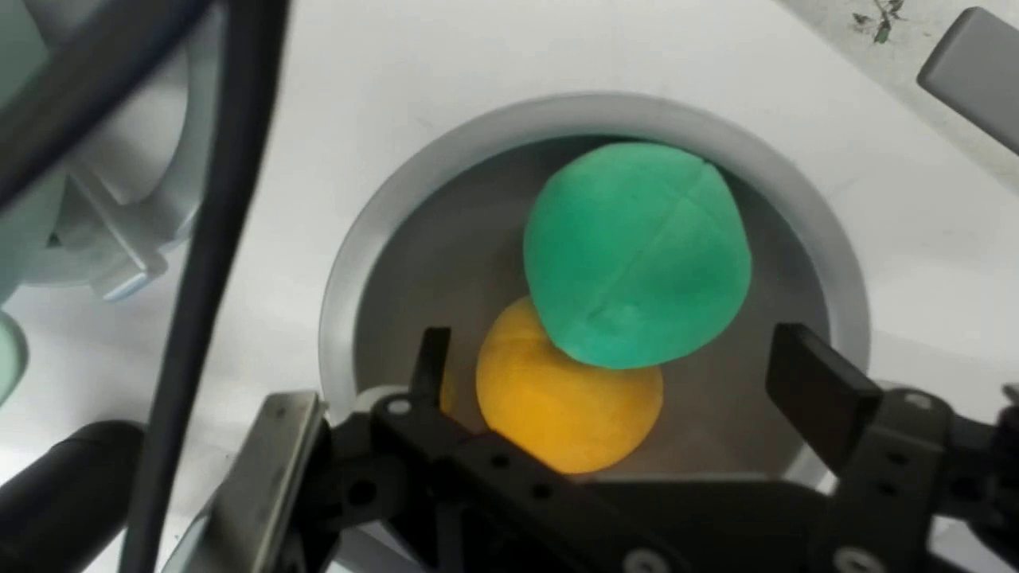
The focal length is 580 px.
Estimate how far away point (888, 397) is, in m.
0.118
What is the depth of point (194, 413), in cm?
19.3
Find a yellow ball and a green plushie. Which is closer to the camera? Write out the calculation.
Yellow ball: at (575, 411), depth ≈ 16.9 cm
Green plushie: at (634, 235), depth ≈ 14.1 cm
Depths: 14.1 < 16.9
Closer to the camera: green plushie
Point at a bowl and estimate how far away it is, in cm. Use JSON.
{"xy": [430, 259], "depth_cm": 17.6}
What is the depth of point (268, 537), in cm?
8.1
